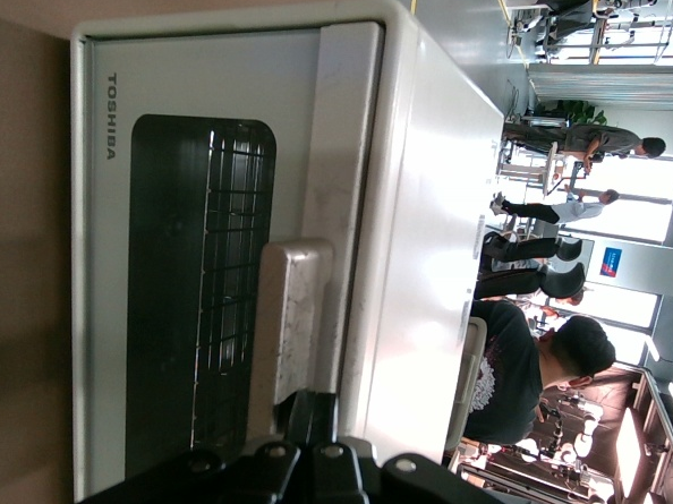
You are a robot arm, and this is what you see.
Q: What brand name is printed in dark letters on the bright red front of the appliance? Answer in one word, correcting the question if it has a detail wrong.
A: White
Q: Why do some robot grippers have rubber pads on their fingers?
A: Rubber pads add friction, so the gripper can hold things without them slipping.
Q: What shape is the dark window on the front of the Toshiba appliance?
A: It is a rectangle with rounded corners.
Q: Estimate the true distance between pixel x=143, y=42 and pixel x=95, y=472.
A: 9.6 in
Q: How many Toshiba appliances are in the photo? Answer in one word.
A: One
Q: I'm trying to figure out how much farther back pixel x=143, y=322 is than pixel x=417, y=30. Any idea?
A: 3.4 in
